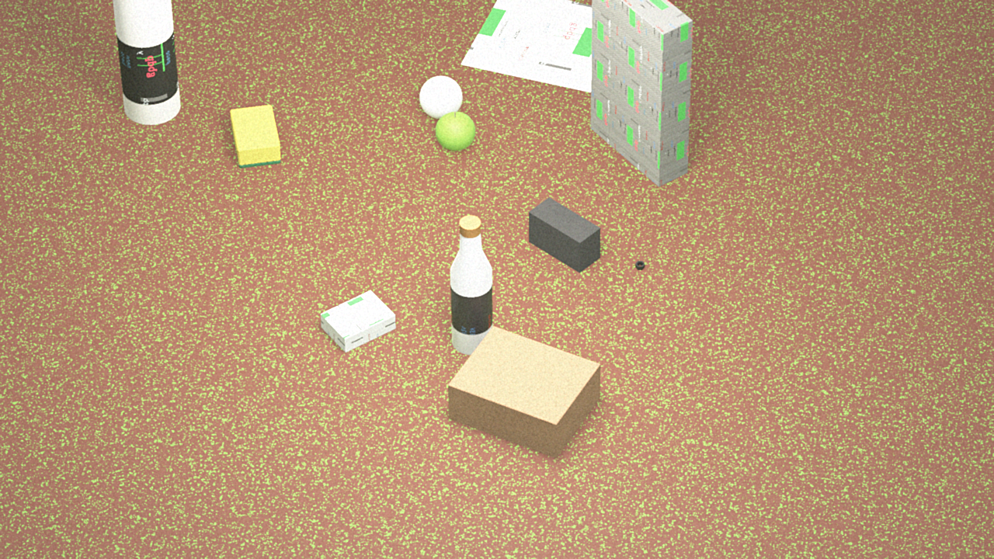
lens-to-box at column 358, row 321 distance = 5.13 m.
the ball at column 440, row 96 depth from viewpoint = 5.46 m.
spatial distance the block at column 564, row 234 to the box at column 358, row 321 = 0.34 m.
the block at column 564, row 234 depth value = 5.22 m.
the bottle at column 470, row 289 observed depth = 5.03 m.
